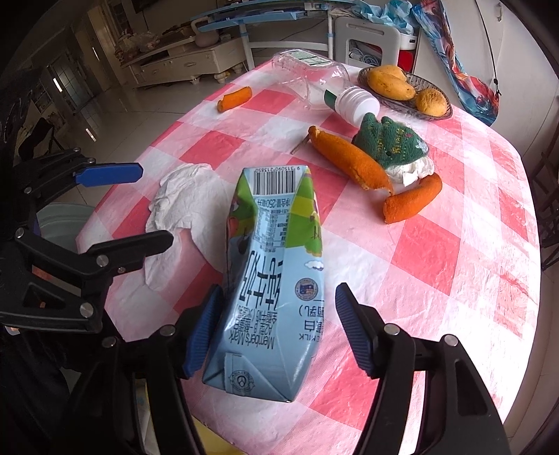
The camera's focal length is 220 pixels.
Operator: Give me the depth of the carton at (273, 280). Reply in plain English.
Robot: 95 millimetres or so.
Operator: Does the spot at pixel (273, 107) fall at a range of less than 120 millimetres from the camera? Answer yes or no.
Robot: no
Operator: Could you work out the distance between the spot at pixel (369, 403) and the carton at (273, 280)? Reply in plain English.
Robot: 101 millimetres or so.
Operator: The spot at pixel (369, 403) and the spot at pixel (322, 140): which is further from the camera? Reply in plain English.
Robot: The farther one is the spot at pixel (322, 140).
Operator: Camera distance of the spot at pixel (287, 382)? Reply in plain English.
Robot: 72 millimetres from the camera.
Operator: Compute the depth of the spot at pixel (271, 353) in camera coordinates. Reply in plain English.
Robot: The spot at pixel (271, 353) sits about 79 millimetres away.
